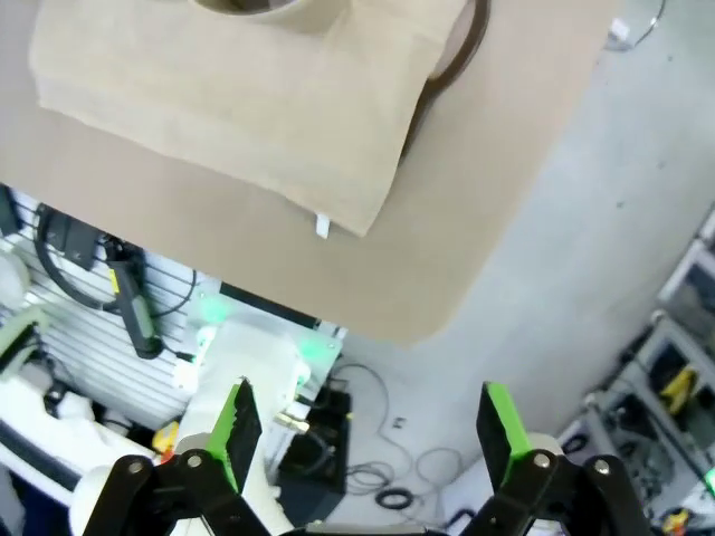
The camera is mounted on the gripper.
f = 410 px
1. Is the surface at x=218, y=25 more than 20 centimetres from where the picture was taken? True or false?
True.
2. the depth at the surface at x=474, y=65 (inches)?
About 11.9 inches.
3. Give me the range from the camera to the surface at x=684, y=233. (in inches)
About 51.0 inches.
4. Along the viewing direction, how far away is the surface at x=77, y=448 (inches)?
About 26.6 inches.
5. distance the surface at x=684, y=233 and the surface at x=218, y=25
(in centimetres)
About 176.5 centimetres.
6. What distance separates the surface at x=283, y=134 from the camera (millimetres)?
About 327 millimetres.
